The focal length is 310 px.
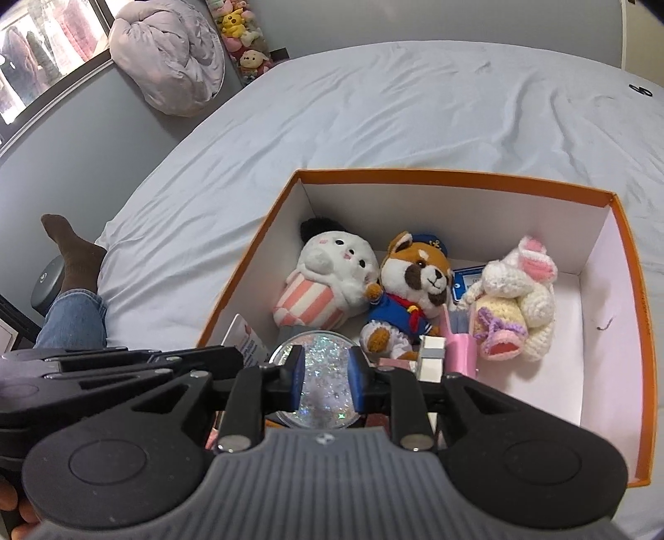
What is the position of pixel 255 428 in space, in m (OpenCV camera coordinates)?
(-0.016, 0.033, 0.064)

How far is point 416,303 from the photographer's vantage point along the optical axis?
0.25 m

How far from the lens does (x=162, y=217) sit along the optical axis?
53.6 centimetres

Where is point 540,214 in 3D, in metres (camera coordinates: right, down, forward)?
(0.181, -0.056, 0.215)

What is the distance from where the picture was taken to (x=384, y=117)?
519 mm

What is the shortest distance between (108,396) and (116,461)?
46 mm

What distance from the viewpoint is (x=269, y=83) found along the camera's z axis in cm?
88.7

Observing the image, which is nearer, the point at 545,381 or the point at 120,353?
the point at 120,353

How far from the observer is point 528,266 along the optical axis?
7.65 inches

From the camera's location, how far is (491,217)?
0.24 meters

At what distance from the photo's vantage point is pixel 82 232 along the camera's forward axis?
3.597 ft

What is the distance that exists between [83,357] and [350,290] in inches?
8.00

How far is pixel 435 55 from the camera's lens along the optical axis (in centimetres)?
71.1

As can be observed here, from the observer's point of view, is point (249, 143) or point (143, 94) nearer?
point (249, 143)

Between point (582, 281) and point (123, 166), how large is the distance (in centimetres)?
172.3

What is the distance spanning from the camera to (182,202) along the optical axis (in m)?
0.54

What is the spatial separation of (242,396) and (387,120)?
1.820 feet

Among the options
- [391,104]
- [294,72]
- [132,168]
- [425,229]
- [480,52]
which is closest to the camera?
[425,229]

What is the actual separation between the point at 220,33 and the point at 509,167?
6.744ft

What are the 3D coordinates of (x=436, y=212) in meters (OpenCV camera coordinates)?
(0.098, -0.061, 0.261)

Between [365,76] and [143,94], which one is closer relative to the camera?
[365,76]

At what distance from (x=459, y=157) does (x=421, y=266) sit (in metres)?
0.25

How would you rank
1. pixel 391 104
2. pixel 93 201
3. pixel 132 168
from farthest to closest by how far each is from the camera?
1. pixel 132 168
2. pixel 93 201
3. pixel 391 104
